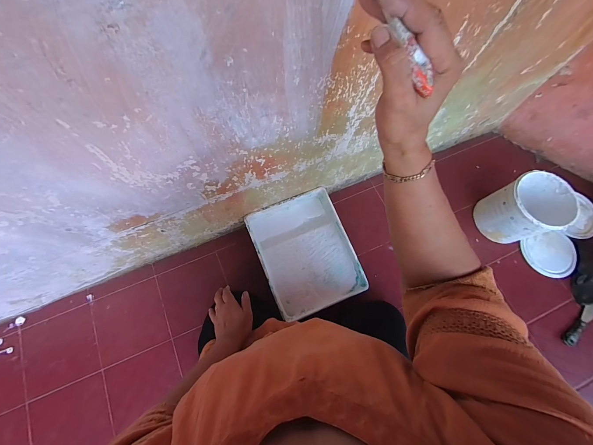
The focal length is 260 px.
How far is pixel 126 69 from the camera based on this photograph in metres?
0.298

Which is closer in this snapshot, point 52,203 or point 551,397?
point 551,397

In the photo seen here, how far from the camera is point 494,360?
0.736 feet

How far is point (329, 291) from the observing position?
78.9 cm

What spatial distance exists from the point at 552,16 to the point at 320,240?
0.723 meters

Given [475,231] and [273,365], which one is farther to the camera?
[475,231]

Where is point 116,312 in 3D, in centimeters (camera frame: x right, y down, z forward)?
(-53.5, 26.7, 76.3)

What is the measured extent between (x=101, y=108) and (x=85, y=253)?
448 millimetres

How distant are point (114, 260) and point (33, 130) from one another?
48.6 centimetres

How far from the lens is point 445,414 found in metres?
0.213

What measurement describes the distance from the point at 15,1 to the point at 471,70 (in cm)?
74.2

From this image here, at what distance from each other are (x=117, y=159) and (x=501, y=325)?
1.806 ft

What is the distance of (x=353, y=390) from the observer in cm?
27.1

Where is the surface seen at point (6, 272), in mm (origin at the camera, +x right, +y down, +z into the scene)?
(-614, 105, 543)

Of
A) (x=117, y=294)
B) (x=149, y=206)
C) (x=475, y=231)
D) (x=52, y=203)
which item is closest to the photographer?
(x=52, y=203)

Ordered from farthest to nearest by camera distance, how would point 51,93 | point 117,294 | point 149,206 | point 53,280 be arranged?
1. point 117,294
2. point 53,280
3. point 149,206
4. point 51,93

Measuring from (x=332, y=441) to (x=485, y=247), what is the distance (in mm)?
888

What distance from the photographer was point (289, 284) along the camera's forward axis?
2.600ft

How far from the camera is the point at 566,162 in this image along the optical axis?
3.112 ft

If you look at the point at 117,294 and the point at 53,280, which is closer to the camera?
the point at 53,280

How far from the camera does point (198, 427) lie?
0.828 feet

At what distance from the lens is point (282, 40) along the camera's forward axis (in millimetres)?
341

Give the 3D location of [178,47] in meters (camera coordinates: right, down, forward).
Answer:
(-0.137, -0.203, 0.299)
